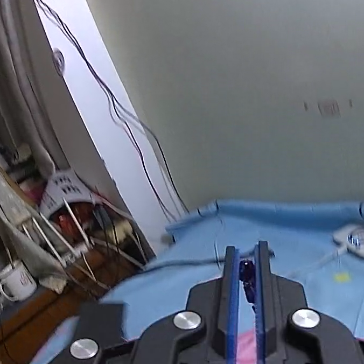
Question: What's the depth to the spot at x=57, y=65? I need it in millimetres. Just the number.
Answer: 799

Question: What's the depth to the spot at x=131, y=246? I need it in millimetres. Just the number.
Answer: 926

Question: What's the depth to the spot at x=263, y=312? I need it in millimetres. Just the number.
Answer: 84

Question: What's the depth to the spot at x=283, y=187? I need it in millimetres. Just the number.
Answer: 601

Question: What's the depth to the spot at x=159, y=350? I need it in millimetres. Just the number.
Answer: 68

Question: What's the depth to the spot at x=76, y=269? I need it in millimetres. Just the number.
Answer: 878

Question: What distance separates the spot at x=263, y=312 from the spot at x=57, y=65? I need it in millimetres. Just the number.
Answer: 869

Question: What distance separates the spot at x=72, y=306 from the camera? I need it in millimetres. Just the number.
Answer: 846

